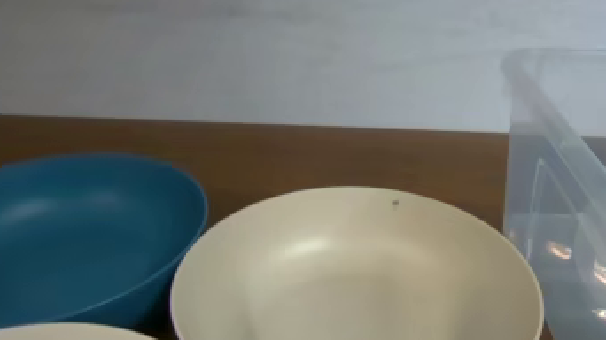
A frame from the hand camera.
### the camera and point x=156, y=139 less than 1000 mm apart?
Yes

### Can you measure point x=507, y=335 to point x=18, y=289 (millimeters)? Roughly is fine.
315

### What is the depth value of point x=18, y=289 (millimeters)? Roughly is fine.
394

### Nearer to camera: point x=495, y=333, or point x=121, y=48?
point x=495, y=333

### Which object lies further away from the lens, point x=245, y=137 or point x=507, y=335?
point x=245, y=137

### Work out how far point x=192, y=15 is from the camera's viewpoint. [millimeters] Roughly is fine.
605

